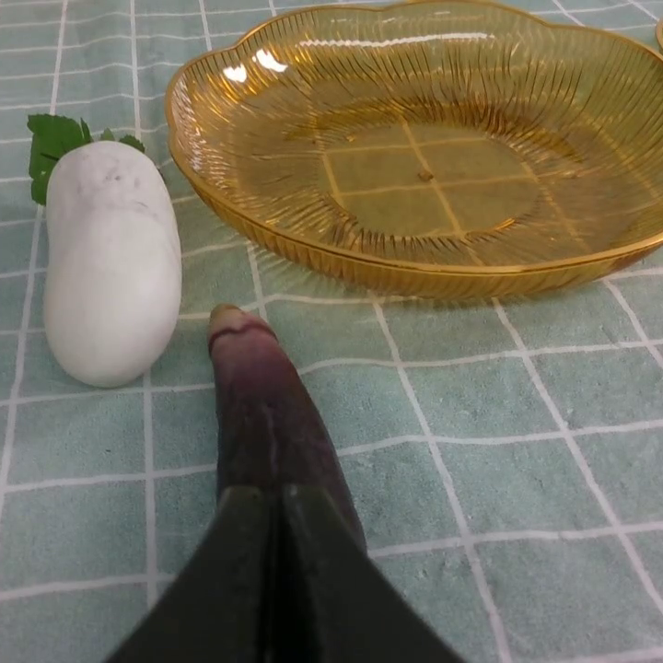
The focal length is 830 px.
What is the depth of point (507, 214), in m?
0.377
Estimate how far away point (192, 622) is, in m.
0.080
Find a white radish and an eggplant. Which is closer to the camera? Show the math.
White radish: at (115, 251), depth ≈ 27.4 cm
Eggplant: at (278, 454), depth ≈ 22.9 cm
Depths: 22.9 < 27.4
Closer to the camera: eggplant
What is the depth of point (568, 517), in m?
0.256
